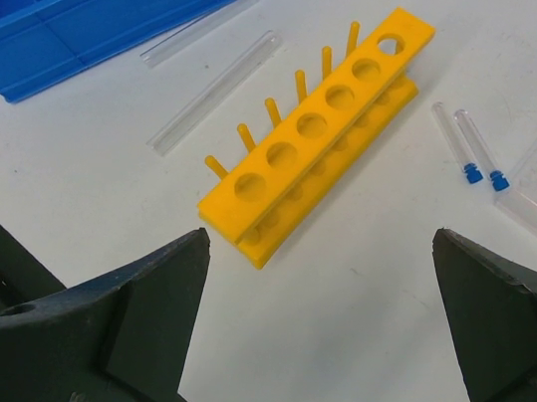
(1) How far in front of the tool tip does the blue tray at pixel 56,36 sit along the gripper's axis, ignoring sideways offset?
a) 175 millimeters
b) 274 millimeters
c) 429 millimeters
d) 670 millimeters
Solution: b
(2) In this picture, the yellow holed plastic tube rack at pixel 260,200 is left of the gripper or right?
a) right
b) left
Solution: b
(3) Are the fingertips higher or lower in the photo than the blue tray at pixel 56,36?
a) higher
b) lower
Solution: b
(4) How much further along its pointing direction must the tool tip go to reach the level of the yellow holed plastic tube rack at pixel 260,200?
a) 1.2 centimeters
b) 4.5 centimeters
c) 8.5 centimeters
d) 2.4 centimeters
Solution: c
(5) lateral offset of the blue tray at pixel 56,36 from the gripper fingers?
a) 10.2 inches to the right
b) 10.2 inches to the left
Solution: b
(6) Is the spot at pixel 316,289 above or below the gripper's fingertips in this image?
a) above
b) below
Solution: b
